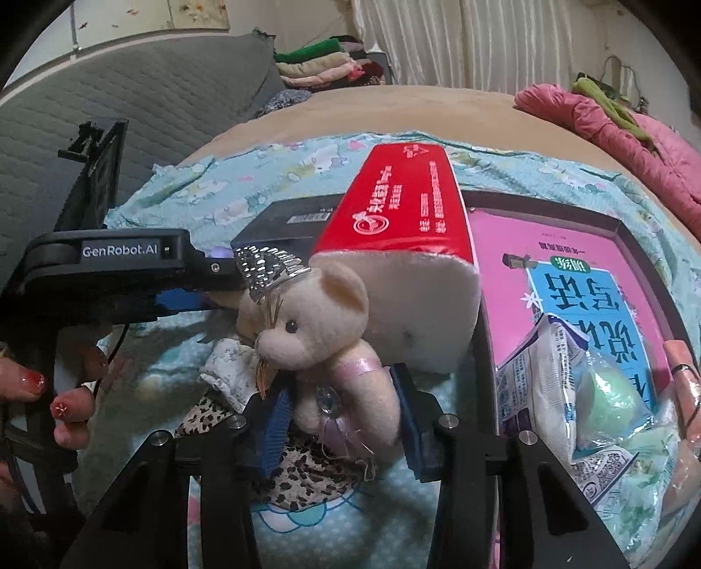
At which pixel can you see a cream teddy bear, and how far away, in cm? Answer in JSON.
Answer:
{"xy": [324, 333], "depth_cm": 8.9}

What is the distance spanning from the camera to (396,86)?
114.7cm

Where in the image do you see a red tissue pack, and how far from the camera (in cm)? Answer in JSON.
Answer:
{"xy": [403, 223], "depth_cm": 11.4}

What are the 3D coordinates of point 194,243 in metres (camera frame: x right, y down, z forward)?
(-0.192, -0.072, 0.300)

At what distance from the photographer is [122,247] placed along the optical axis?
7.7 centimetres

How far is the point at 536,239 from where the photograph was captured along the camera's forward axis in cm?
20.8

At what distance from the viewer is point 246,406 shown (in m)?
0.08

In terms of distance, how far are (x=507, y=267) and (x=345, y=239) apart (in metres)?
0.15

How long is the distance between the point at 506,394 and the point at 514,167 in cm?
39.5

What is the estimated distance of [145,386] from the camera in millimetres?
169

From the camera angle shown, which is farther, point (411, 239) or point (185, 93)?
point (185, 93)

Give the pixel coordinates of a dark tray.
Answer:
(613, 228)

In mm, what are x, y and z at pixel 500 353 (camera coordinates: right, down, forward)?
(97, 34, 148)

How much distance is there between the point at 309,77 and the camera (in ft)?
4.26

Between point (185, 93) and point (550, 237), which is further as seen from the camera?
point (185, 93)

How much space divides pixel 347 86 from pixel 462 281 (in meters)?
1.86

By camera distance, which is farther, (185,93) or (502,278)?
(185,93)

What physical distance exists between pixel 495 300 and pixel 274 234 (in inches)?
6.32

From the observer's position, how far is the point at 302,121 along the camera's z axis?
67.3cm

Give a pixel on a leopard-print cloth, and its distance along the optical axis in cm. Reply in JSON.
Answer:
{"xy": [302, 473], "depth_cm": 11.4}

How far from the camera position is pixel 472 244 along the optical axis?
10.7 centimetres
